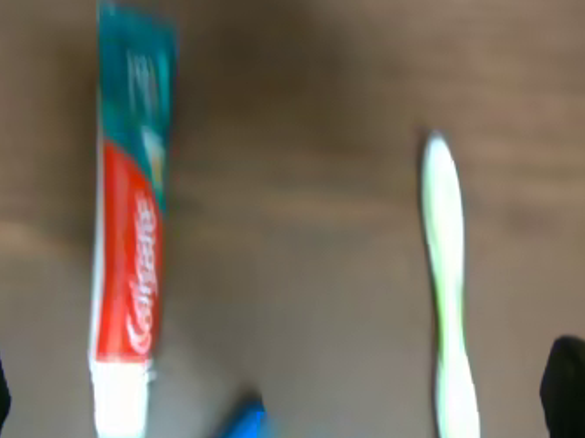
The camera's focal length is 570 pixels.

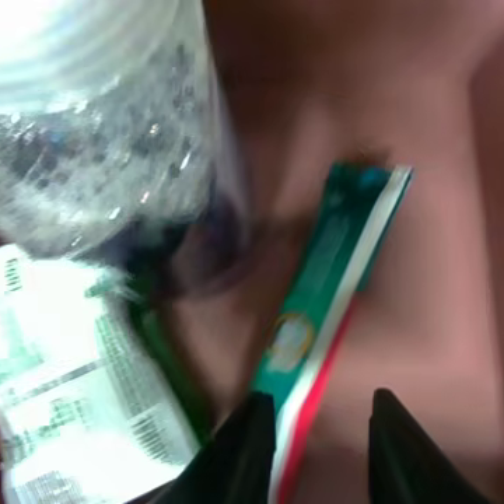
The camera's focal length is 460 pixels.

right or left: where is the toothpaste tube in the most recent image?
Right.
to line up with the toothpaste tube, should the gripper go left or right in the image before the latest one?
Left.
